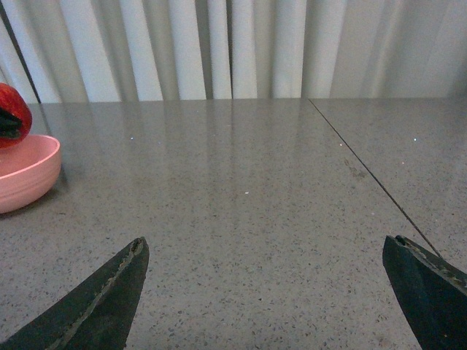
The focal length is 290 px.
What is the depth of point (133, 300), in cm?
8.9
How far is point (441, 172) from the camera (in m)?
0.40
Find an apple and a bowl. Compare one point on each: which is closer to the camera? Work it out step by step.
Apple: at (15, 113), depth: about 33.3 cm
Bowl: at (25, 173), depth: about 29.1 cm
Depths: 29.1 < 33.3
Answer: bowl
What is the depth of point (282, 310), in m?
0.22
